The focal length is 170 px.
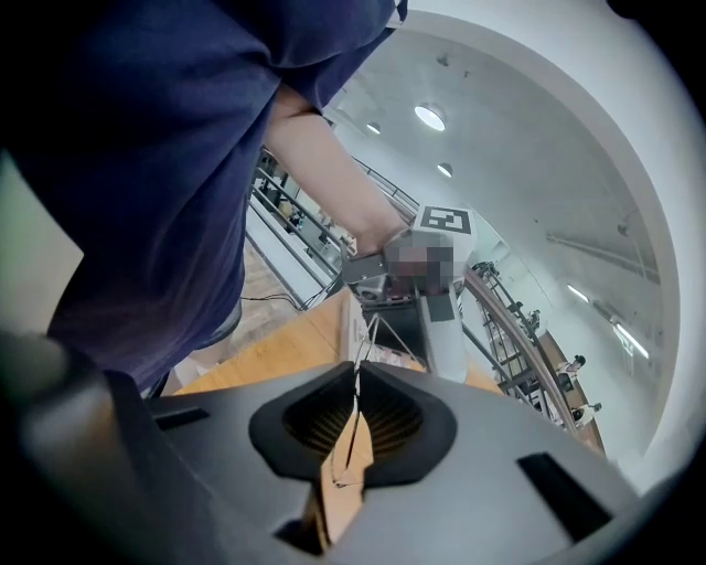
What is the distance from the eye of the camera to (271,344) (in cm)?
27.2

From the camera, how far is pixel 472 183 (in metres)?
4.360

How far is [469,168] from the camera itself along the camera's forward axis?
13.096 feet

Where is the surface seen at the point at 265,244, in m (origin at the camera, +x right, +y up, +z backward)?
(-0.840, 0.325, -1.406)

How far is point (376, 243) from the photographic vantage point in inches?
7.91

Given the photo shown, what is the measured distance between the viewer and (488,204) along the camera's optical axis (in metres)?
4.479

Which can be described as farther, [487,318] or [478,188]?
[478,188]

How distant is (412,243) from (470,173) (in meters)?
6.243

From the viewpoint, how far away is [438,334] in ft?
0.415

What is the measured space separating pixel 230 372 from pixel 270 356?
0.073 m

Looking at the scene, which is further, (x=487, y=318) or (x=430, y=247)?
(x=487, y=318)

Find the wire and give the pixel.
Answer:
[374, 330]

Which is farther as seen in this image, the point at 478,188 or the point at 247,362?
the point at 478,188

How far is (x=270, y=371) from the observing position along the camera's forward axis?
0.242m

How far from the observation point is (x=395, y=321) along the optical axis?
0.572 feet

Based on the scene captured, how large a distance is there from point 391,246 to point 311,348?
0.259 m

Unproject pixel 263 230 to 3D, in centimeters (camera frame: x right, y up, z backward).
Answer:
(-93.8, 49.8, -151.0)

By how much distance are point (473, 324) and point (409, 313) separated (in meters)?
4.621
